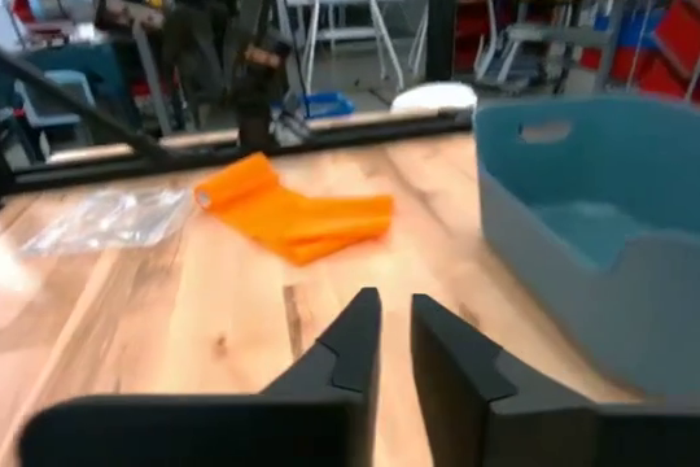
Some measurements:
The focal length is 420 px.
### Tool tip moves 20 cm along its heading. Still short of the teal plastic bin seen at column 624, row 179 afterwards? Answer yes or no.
Yes

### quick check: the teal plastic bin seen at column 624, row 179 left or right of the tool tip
Right

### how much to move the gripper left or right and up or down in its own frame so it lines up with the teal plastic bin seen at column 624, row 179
25.8 cm to the right, then 3.9 cm down

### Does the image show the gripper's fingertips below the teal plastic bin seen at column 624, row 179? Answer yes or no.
Yes

